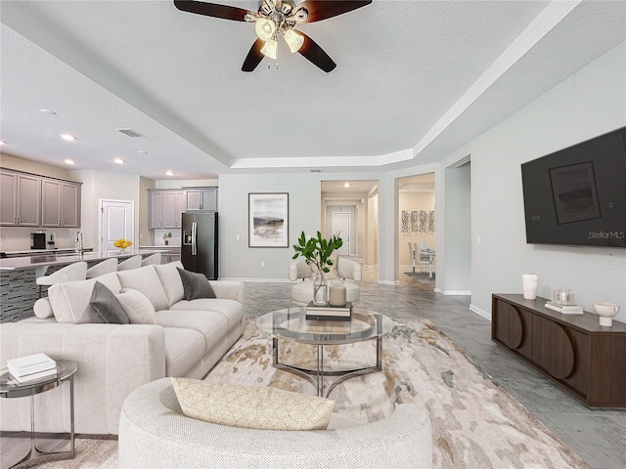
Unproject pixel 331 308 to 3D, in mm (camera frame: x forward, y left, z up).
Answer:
(2736, -151, -615)

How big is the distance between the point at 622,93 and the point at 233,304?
367 centimetres

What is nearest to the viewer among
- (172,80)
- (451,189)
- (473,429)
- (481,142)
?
(473,429)

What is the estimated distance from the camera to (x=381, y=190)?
25.2ft

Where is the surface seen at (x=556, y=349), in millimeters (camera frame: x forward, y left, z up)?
(2492, -1844, -872)

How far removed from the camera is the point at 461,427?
195 centimetres

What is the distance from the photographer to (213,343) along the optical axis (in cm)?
268

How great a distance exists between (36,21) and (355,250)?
12510mm

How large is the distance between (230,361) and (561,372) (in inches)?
104

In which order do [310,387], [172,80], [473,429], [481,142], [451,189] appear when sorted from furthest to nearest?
[451,189], [481,142], [172,80], [310,387], [473,429]

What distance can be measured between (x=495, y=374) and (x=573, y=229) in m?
1.39

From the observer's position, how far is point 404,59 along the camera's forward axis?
9.87ft

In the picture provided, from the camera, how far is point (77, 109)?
3805mm

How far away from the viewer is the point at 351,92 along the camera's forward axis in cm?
375

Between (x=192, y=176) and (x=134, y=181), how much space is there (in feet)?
4.56

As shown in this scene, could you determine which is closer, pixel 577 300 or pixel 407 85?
pixel 577 300

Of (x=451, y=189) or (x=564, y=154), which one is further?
(x=451, y=189)

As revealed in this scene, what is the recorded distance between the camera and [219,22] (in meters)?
2.52

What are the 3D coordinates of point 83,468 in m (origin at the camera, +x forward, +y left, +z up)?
(1.59, 1.11, -1.14)

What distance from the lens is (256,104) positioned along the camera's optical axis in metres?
4.08

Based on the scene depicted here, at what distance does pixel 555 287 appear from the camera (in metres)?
3.13

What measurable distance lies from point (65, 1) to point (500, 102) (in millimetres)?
3906

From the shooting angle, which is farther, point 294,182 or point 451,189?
point 294,182
